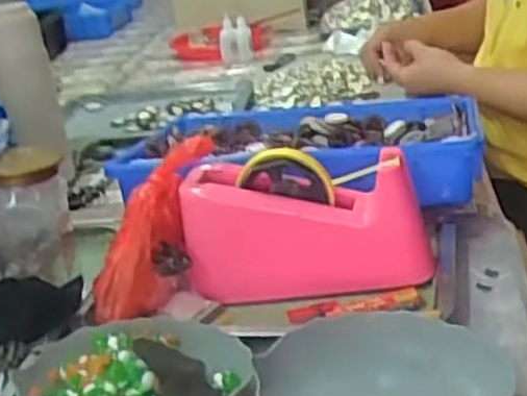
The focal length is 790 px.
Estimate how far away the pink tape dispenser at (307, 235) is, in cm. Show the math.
Opposite edges: (185, 242), (424, 219)
True size ≈ 20.4 cm
Size in the image = √((424 − 185)² + (242 − 219)²) = 240 px
Distance = focal length × true size ÷ size in the image = 790 × 20.4 ÷ 240 = 67.1 cm
